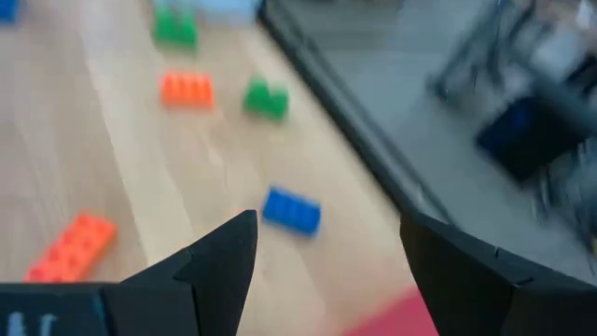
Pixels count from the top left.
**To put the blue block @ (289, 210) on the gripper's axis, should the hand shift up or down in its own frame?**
down

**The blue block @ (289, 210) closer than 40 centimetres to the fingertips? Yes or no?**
yes

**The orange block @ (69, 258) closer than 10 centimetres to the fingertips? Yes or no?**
no

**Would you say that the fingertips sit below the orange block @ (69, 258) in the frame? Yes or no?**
no

